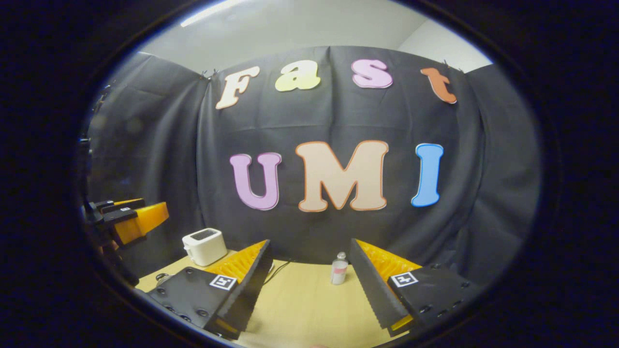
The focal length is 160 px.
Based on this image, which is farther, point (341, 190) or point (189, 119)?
point (189, 119)

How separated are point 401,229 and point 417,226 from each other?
8.8 cm

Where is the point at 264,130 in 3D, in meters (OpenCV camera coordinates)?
(-0.191, -0.227, 0.606)

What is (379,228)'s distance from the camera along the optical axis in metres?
0.583

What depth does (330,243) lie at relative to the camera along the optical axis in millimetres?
640

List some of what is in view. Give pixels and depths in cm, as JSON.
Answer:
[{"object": "small bottle", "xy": [339, 270], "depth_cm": 48.0}, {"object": "toaster", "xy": [204, 246], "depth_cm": 50.6}]

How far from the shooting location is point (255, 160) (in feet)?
2.110

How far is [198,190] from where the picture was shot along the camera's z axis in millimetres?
767

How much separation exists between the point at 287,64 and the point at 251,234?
3.226 feet

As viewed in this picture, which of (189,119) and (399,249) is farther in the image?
(189,119)

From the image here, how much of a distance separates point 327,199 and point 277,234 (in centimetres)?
32.0

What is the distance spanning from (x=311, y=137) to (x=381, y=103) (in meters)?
0.319

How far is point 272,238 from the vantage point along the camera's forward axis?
701 millimetres

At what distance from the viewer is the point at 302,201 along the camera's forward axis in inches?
24.73

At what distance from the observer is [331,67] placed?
50.3cm

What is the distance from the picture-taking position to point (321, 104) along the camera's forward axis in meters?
0.537

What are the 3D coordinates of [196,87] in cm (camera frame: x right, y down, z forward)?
(-73.5, -66.5, 62.6)
